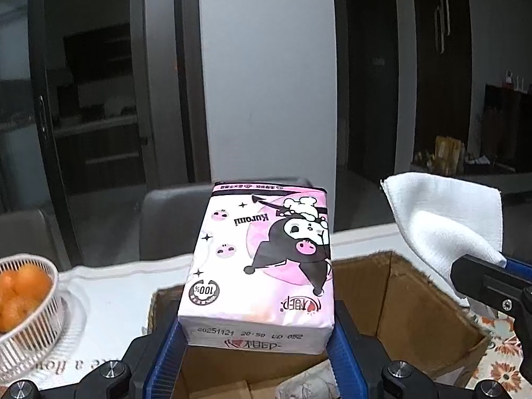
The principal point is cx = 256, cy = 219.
Relative to the camera, what is the 3D location of the pink tissue pack? Give three values in mm along the axes x right, y down, z forward.
(1, 20, 102)
